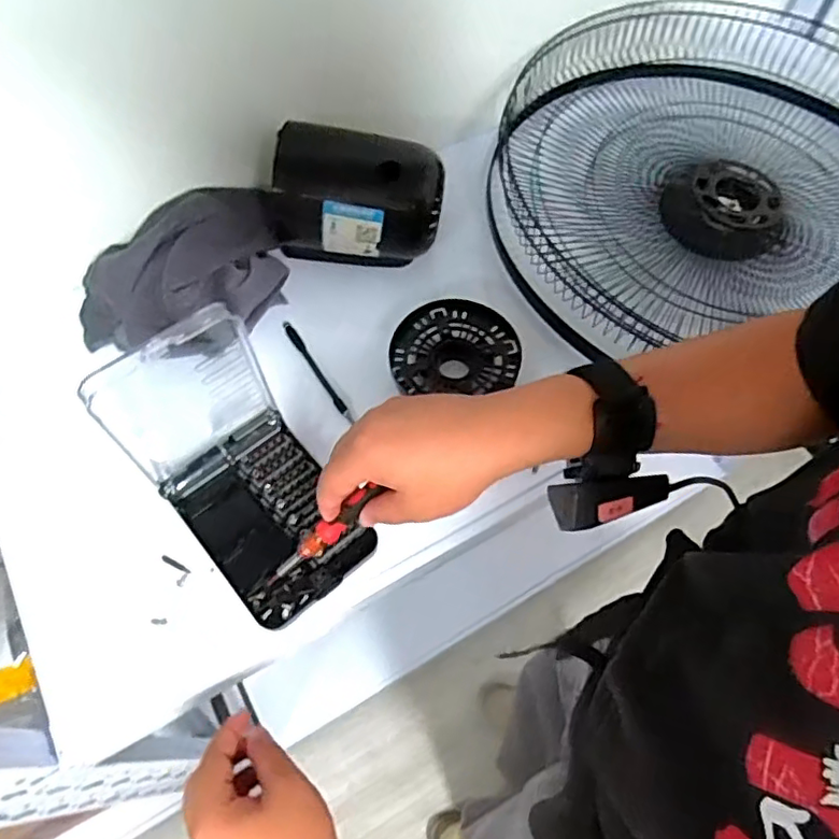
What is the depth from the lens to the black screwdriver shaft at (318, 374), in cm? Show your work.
Edges: (284, 322), (353, 423)
Physical span across the view: about 11.1 cm
Apparent span = sqrt((353 - 284)^2 + (423 - 322)^2) = 122 px
Focal length: about 630 px
Distance = focal length * physical span / apparent span = 630 * 11.1 / 122 = 57.3 cm
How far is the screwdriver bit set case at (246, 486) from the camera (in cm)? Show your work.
Edges: (148, 343), (319, 600)
Physical span across the view: about 25.0 cm
Apparent span = sqrt((319 - 148)^2 + (600 - 343)^2) = 309 px
Distance = focal length * physical span / apparent span = 630 * 25.0 / 309 = 51.0 cm
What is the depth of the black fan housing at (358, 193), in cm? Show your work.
Edges: (272, 186), (444, 186)
Physical span across the view: about 16.1 cm
Apparent span = 444 - 272 = 172 px
Distance = focal length * physical span / apparent span = 630 * 16.1 / 172 = 59.0 cm
